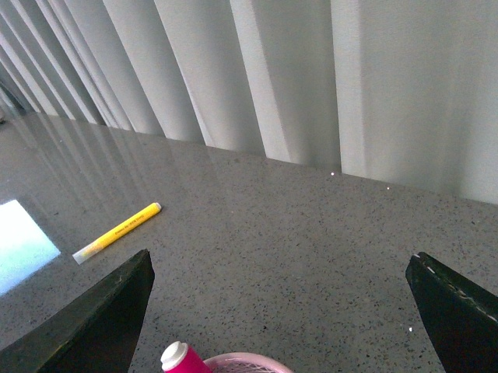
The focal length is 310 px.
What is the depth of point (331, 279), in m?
0.313
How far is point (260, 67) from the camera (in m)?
0.430
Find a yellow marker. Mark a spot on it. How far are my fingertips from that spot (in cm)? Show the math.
Where the fingertips would meet: pixel (273, 259), depth ≈ 10.0 cm
Yellow marker: pixel (117, 231), depth ≈ 44.8 cm
Forward = object depth − fingertip depth = 44.8 − 10.0 = 34.8 cm
Right of the fingertips ≈ -19.8 cm
Down from the fingertips ≈ 3.8 cm
Distance = √(forward² + right² + down²) = √(34.8² + (-19.8)² + 3.8²) = 40.2 cm
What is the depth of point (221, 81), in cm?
52.3
